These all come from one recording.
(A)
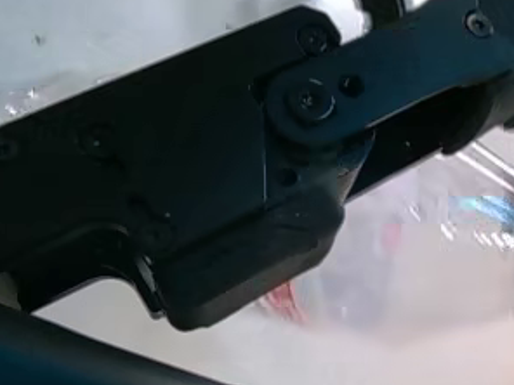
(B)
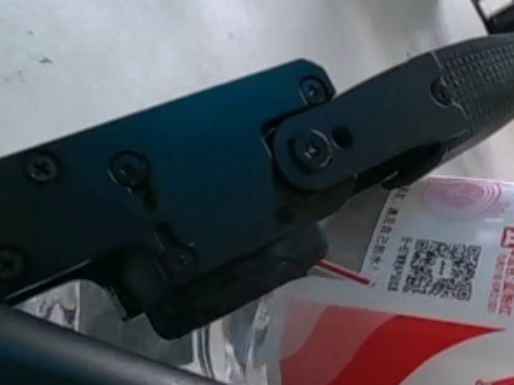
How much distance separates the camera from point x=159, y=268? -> 8.2 centimetres.
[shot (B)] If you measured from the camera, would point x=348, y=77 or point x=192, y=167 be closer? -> Point x=192, y=167.
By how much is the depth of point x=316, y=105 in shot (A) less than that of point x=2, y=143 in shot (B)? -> 8.8 centimetres.
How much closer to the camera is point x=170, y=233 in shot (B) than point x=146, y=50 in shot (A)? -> 15.1 centimetres.
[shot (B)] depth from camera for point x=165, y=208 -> 8.3 centimetres.
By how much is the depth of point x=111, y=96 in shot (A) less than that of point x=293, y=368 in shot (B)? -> 2.0 centimetres.
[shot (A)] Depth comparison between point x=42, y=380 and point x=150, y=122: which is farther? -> Point x=150, y=122.
